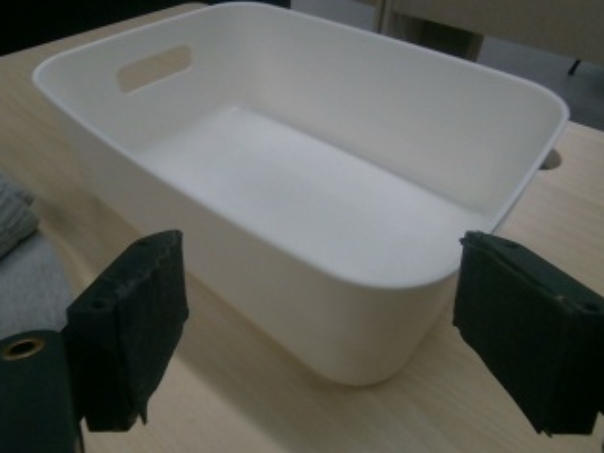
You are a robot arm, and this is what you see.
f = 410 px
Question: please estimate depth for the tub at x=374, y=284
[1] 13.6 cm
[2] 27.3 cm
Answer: 1

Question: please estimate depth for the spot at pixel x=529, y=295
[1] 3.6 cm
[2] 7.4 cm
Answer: 2

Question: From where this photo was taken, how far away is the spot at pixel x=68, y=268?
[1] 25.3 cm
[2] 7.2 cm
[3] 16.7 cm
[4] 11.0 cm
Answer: 1

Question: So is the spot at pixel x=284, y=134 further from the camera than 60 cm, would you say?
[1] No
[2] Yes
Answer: 1

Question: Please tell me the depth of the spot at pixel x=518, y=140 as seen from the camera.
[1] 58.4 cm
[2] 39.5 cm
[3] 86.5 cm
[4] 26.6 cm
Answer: 4

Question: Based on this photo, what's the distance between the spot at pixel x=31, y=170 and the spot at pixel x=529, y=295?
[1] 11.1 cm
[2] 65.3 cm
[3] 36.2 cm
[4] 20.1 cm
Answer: 3

